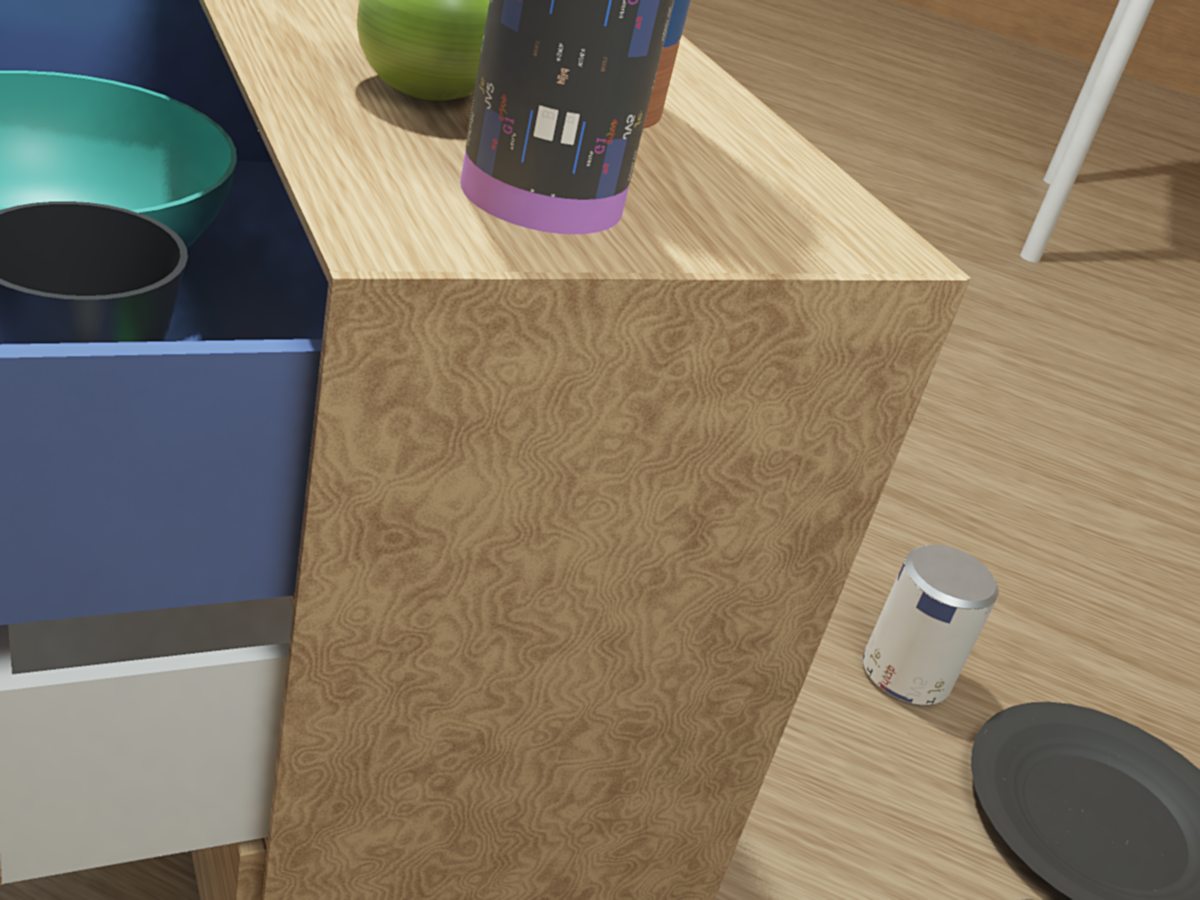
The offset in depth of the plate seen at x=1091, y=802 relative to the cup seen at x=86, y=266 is 361 millimetres.
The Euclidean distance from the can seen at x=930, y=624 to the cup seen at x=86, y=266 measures 652 millimetres.
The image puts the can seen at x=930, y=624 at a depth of 987 millimetres.
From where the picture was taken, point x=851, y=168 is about 2041 millimetres away.
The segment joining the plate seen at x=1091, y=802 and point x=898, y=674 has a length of 167 millimetres.
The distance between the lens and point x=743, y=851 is 876 millimetres.
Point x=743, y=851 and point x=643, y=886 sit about 141 millimetres from each other.
